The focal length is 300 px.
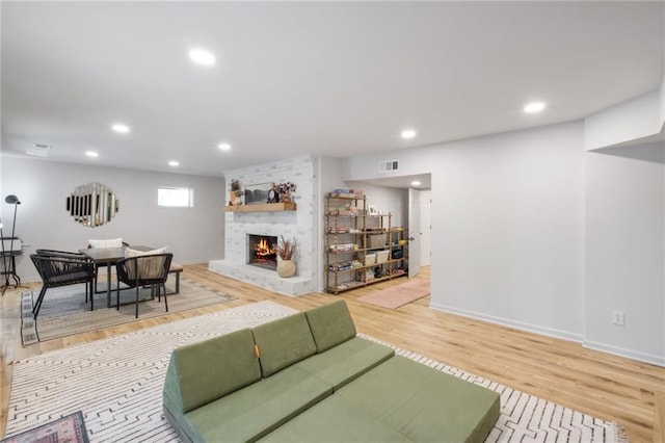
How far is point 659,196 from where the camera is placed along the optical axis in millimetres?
2742

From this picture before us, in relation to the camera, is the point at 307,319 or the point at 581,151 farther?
the point at 581,151

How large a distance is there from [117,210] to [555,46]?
8080 millimetres

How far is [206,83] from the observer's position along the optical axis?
2.40 meters

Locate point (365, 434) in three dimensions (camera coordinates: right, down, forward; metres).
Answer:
(0.16, 1.03, 1.46)

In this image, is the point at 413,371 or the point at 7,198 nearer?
the point at 413,371

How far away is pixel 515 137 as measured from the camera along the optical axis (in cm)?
364

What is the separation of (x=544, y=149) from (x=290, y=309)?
149 inches

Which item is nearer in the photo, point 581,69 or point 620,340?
point 581,69

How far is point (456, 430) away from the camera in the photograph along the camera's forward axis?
1.51 metres

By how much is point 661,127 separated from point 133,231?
8772 millimetres

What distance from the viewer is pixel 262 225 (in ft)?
21.1

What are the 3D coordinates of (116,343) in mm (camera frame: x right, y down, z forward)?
(-2235, 1266, 3119)

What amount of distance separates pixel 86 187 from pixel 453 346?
7.64m

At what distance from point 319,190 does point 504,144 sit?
288cm

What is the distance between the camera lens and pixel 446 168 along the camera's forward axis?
4246 millimetres

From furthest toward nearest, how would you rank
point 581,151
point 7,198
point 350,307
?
point 7,198 → point 350,307 → point 581,151

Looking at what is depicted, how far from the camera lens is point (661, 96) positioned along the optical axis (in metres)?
2.34

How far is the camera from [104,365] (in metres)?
2.68

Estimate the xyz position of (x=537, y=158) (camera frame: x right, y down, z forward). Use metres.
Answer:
(2.37, -0.73, 3.48)

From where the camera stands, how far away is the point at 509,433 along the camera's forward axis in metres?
1.85

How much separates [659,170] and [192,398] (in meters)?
4.15

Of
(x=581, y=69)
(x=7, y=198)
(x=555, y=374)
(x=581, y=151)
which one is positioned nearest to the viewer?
(x=581, y=69)
